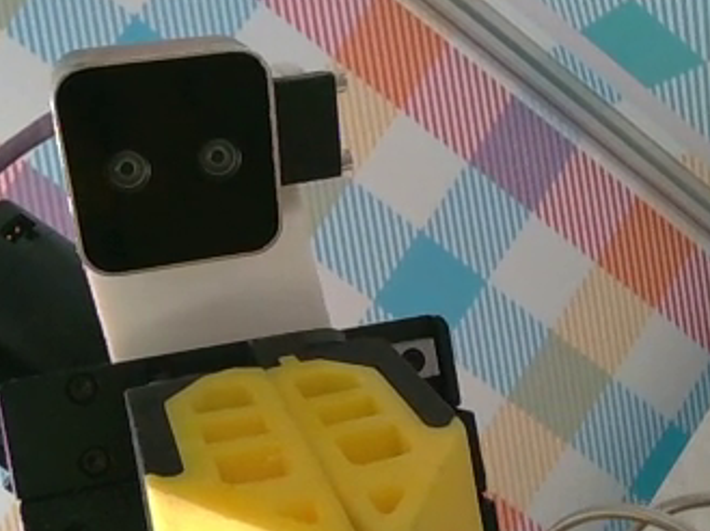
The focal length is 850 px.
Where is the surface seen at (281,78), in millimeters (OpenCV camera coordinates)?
(-15, -38, 175)

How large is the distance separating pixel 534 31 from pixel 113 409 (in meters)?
0.776

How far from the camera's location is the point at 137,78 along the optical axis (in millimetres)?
160

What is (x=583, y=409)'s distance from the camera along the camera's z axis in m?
0.908

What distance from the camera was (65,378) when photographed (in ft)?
0.544

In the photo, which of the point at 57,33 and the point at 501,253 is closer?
the point at 57,33

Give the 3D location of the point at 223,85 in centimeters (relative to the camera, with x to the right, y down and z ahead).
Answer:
(-2.6, -3.5, 16.6)

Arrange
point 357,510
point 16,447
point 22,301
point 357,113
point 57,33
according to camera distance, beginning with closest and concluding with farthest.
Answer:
point 357,510
point 16,447
point 22,301
point 57,33
point 357,113

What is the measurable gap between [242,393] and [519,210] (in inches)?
30.74

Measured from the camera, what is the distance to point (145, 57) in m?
0.160

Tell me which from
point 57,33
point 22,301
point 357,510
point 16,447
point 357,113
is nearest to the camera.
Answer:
point 357,510

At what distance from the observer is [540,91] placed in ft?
2.945

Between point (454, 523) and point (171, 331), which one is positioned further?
point (171, 331)

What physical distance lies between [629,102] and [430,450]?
32.18 inches

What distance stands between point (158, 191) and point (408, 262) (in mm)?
706

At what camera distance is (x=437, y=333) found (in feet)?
0.660

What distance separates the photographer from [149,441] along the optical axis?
13.2 centimetres

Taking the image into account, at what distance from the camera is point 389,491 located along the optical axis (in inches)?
4.58

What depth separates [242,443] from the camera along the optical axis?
0.426ft

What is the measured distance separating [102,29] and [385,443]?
764 mm

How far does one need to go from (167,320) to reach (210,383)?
0.113ft

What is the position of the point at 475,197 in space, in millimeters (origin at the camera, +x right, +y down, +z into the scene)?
(123, -68, 891)

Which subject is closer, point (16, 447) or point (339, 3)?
point (16, 447)
